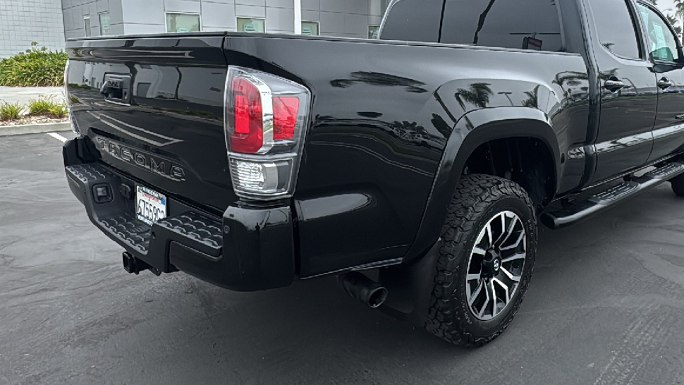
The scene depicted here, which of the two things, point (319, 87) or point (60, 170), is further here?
point (60, 170)

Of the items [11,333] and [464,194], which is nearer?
[464,194]

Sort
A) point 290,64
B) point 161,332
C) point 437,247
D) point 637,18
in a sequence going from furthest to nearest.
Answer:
point 637,18 > point 161,332 > point 437,247 > point 290,64

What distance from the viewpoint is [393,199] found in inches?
90.9

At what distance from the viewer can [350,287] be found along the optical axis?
7.99 ft

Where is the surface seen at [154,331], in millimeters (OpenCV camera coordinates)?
(-1003, 739, 3148)

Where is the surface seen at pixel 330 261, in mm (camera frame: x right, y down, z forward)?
(-41, 267, 2226)

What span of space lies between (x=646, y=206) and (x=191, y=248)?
4772 mm

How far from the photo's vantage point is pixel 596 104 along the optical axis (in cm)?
344

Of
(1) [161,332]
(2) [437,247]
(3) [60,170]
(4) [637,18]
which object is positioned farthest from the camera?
(3) [60,170]

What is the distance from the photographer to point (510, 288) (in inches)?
117

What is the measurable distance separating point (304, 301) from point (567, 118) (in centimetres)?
189

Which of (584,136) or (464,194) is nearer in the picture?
(464,194)

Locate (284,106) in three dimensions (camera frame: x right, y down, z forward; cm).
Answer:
(-20, -30, 196)

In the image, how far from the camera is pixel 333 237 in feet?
7.16

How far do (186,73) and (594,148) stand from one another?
2601mm

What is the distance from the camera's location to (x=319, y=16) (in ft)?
73.6

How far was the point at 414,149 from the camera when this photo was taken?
2.32m

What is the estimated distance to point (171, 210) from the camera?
2.57m

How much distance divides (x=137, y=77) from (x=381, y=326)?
179cm

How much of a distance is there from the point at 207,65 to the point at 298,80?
37 cm

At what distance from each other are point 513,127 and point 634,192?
179 cm

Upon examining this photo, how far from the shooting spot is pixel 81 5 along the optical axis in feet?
74.5
